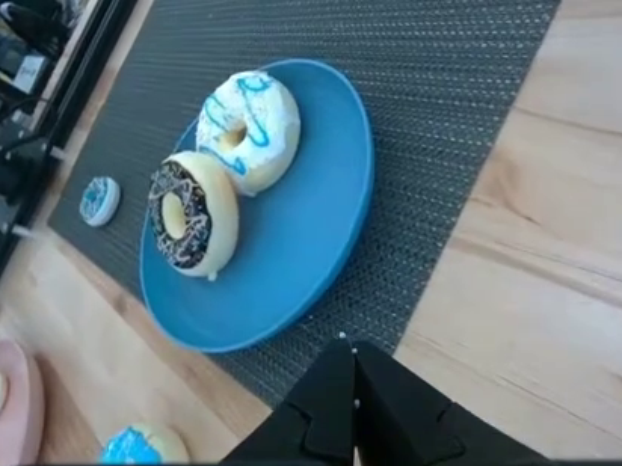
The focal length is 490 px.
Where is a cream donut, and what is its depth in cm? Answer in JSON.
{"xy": [249, 122], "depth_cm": 31.8}
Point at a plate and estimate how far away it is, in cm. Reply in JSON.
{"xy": [222, 314], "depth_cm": 32.2}
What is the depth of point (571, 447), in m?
0.191
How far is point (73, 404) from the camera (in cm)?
42.7
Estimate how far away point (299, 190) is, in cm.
31.9
